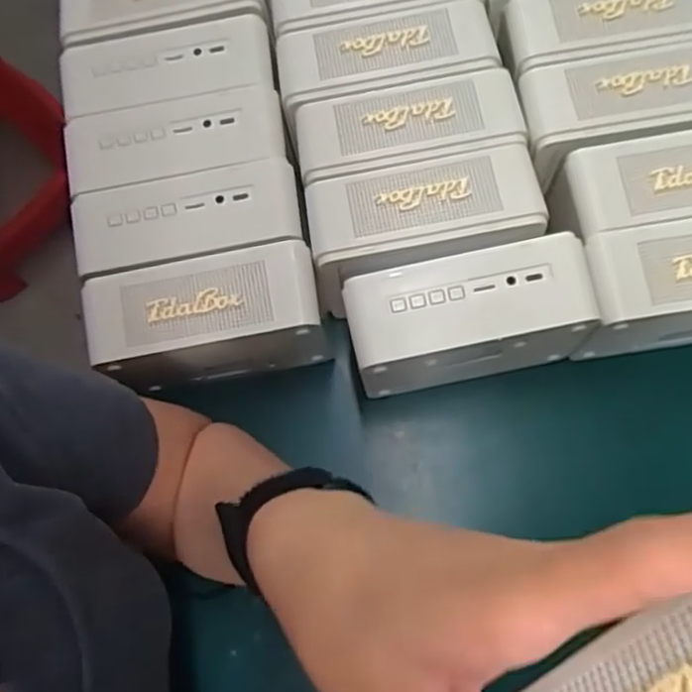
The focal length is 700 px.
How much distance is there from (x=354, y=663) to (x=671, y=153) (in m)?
0.35

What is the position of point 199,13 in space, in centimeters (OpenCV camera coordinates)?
(-9.5, -21.7, 45.6)

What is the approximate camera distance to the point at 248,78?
0.44 m

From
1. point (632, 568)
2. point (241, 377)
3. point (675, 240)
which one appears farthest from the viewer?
point (241, 377)

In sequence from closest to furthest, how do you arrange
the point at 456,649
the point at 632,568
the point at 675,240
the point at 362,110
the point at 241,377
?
the point at 632,568
the point at 456,649
the point at 675,240
the point at 362,110
the point at 241,377

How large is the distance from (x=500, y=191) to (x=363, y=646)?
0.959 feet

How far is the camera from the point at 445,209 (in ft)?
1.34

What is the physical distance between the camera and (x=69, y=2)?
46.8 cm

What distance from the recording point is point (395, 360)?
1.266ft

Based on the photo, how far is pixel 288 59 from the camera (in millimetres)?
445

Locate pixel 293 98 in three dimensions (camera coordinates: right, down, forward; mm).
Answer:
(-33, -155, 438)

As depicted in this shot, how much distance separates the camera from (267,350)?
440 mm

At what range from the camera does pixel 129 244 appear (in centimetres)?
41.7

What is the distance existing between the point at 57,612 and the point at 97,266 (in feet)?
0.70

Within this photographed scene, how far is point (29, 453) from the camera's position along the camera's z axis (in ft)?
0.85

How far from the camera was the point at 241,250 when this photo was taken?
1.344 ft

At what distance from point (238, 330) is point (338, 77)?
173 millimetres

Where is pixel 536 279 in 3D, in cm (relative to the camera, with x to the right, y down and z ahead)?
(10.7, -3.8, 39.1)

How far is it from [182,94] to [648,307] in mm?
307

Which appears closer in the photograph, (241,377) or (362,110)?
(362,110)

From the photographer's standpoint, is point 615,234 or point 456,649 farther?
point 615,234

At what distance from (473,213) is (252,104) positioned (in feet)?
0.51

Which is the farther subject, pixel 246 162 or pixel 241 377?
pixel 241 377
